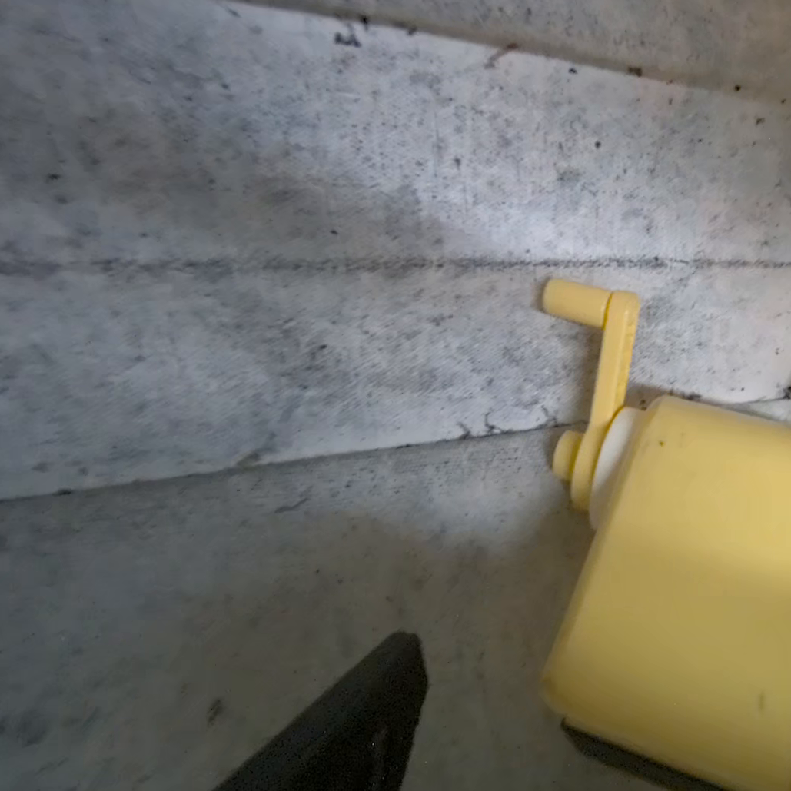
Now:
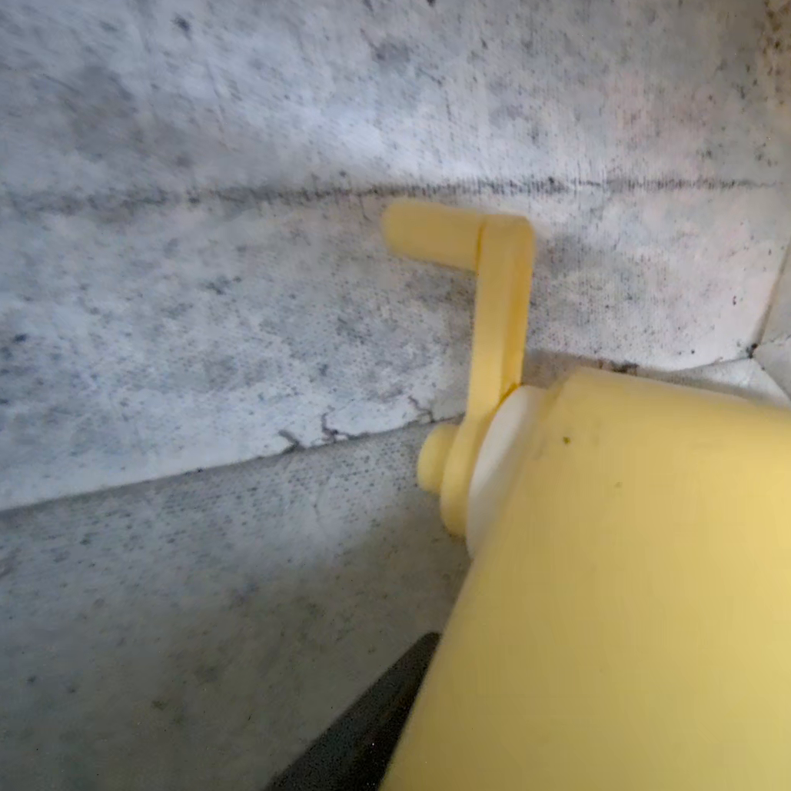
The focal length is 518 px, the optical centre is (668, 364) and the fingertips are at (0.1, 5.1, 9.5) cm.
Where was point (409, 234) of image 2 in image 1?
[561, 300]
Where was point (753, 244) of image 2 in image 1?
out of view
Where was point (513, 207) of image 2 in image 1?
[629, 276]
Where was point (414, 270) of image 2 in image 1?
[558, 318]
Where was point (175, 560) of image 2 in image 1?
[399, 504]
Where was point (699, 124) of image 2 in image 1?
[760, 222]
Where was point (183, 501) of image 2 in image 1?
[404, 466]
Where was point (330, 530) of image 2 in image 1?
[492, 497]
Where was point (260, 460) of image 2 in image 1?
[447, 442]
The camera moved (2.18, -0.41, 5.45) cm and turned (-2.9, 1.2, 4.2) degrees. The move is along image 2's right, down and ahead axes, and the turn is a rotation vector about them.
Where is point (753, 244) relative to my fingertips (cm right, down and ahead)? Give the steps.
Match in image 1: out of view, so can't triangulate
Estimated depth ≈ 13.9 cm
Right of the camera ≈ 2.3 cm
Down from the camera ≈ -3.0 cm
Offset = (right, down, depth) - fingertips = (2.3, -3.0, 13.9) - (0.1, 5.1, 9.5) = (2.2, -8.1, 4.4) cm
Between the fingers? no
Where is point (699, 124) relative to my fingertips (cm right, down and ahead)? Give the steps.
Match in image 1: (760, 222)
Lens distortion: small
With the camera's turn undone = (760, 222) rotated by (2.9, -1.2, -4.2) degrees = (738, 188)
Shift in y = 188 - 124 = 64 px
Pixels from centre = 188 - 364 = -176 px
Depth = (focal length · move down - pixels from centre · move ahead) / shift = (518 · (-0.41) - (-176) · 5.45) / 64 = (-212.38 - (-959.2)) / 64 = 746.82 / 64 = 11.7 cm
Right of the camera ≈ 0.7 cm
Down from the camera ≈ -5.0 cm
Offset = (right, down, depth) - fingertips = (0.7, -5.0, 11.7) - (0.1, 5.1, 9.5) = (0.6, -10.1, 2.2) cm
Between the fingers? no
